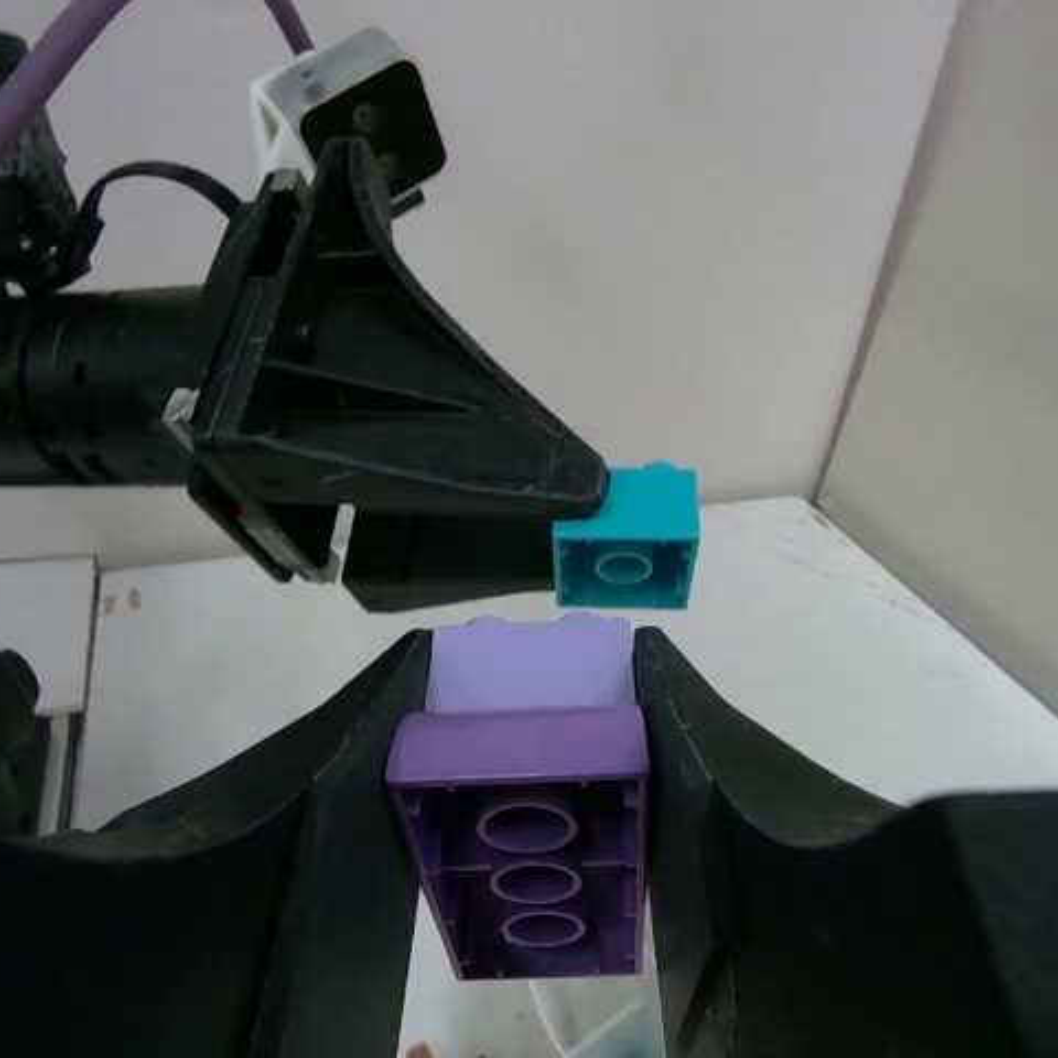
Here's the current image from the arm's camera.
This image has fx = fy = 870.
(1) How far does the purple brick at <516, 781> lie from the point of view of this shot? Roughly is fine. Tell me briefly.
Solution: Looks like 0.11m.
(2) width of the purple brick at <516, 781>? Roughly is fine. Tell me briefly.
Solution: Just about 0.03m.
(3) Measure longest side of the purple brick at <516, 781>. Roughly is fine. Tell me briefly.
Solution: 0.06m or so.
